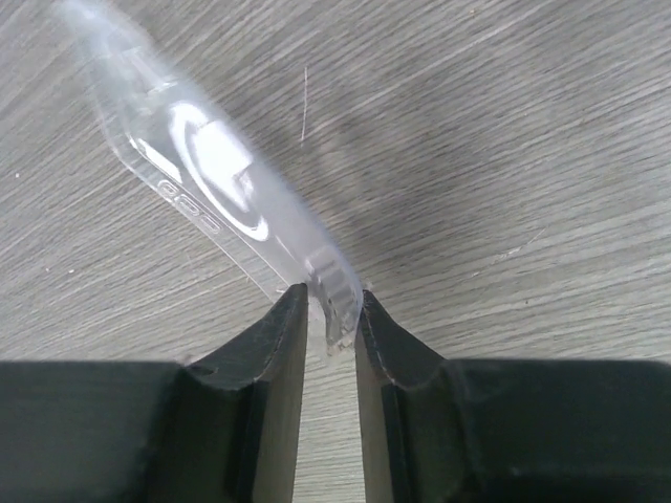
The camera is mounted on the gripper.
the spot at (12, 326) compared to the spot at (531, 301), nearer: spot at (531, 301)
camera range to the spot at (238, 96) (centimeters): 17.3
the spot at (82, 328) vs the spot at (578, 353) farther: spot at (82, 328)
